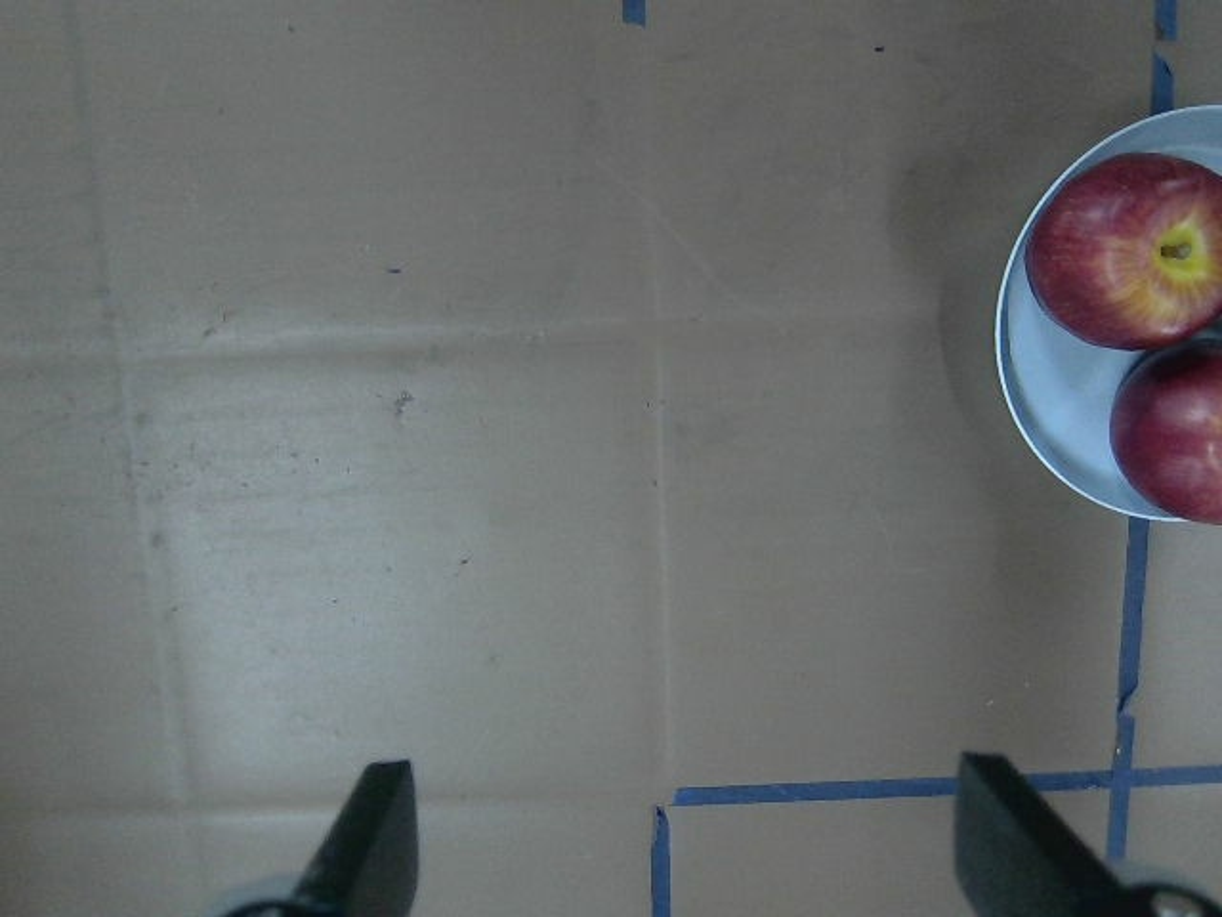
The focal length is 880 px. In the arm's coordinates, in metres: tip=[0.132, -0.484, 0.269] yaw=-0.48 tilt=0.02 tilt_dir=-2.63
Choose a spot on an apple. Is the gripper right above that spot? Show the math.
Apple: at (1127, 243)
Where the gripper would land: (648, 518)
Offset right in the picture ≈ 0.185 m
Offset up in the picture ≈ 0.118 m
Picture right, in the arm's axes = (cos(yaw), sin(yaw)) = (cos(-0.48), sin(-0.48)) = (0.887, -0.462)
Picture up, in the arm's axes = (-sin(yaw), cos(yaw)) = (0.462, 0.887)
Move = offset right * picture right + offset up * picture up = 0.185 * (0.887, -0.462) + 0.118 * (0.462, 0.887) = (0.219, 0.019) m
New position = tip + move = (0.132, -0.484) + (0.219, 0.019) = (0.351, -0.465) m
Length of the move = sqrt(0.219^2 + 0.019^2) = 0.220 m
Lined up (within 0.02 m)? 0.220 >= 0.02, so no
